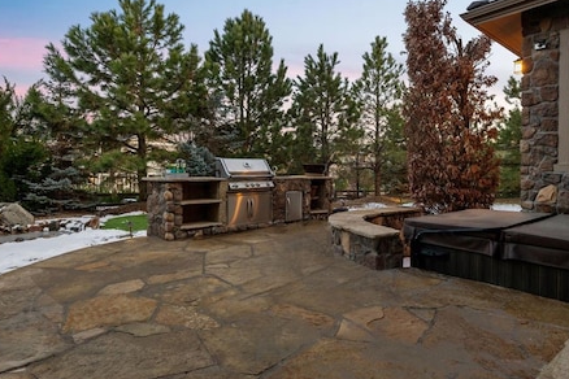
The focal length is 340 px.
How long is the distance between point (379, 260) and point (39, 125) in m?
10.8

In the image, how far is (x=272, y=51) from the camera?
1077cm

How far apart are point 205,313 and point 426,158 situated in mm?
4432

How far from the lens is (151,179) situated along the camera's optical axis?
4806 millimetres

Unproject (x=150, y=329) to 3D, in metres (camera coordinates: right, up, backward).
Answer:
(-0.77, -0.80, -2.01)

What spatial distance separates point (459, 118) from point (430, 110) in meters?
0.45

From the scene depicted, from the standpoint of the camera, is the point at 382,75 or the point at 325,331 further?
the point at 382,75

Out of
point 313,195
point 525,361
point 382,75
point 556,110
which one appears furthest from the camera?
point 382,75

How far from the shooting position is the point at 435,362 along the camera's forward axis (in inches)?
62.2

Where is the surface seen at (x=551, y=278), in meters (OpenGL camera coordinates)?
(1.88, -0.62, -2.37)

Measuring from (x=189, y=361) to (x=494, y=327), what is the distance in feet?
5.45

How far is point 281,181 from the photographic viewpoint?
5.81 metres

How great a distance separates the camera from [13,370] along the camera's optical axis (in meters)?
1.58

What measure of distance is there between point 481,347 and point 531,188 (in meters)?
2.70

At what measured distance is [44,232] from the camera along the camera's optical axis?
22.0 feet

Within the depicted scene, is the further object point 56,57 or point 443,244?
point 56,57

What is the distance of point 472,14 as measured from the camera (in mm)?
3612

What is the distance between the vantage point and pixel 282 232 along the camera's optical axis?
5.05 m

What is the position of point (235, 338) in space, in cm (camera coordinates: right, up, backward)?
(-26, -80, -188)

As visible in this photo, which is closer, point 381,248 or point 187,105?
point 381,248

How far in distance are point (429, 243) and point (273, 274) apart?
1.42 m

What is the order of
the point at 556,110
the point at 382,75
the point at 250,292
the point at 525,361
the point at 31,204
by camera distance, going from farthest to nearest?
the point at 382,75 → the point at 31,204 → the point at 556,110 → the point at 250,292 → the point at 525,361

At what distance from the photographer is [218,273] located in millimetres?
3099
